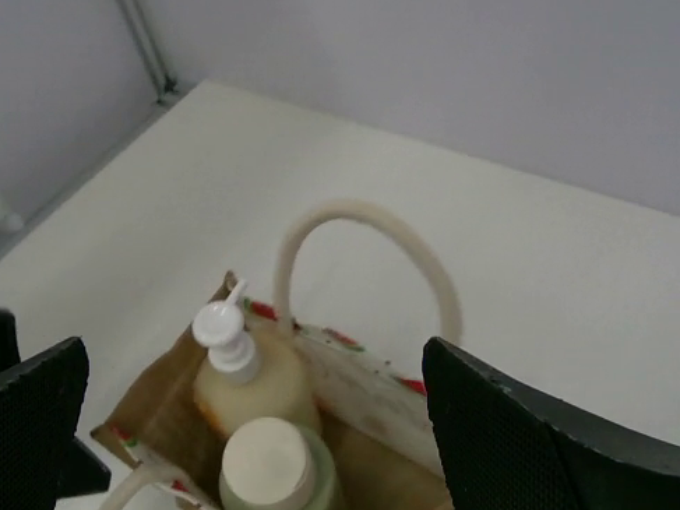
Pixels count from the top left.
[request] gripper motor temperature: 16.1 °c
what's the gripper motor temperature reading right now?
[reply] the gripper motor temperature is 16.1 °c.
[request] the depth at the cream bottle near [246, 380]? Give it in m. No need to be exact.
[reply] 0.35 m.
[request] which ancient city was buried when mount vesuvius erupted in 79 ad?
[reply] pompeii was buried by that eruption, along with nearby towns like herculaneum.
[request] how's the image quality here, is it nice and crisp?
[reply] not really, it's a bit soft and blurry with fairly dim lighting.
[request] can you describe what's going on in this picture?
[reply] a paper bag with rope-like handles sits open on a white surface, with a pump bottle and another capped bottle inside. dark gripper fingers reach in from the lower left and right. plain pale walls are behind it all.
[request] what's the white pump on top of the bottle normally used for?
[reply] it's pressed down to dispense liquid, like soap or lotion, from the bottle.
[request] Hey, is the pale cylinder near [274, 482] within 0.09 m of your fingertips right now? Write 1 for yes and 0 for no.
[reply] 0
